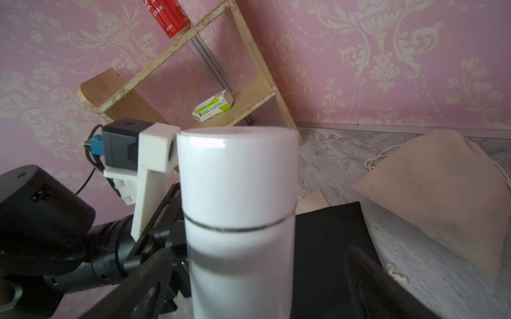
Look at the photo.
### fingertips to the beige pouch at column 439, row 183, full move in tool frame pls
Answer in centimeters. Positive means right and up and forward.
[+30.4, -8.2, +18.8]

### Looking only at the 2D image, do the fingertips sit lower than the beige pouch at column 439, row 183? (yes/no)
Yes

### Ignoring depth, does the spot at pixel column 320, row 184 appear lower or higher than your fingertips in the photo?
Higher

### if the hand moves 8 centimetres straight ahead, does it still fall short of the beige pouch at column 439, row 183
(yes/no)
Yes

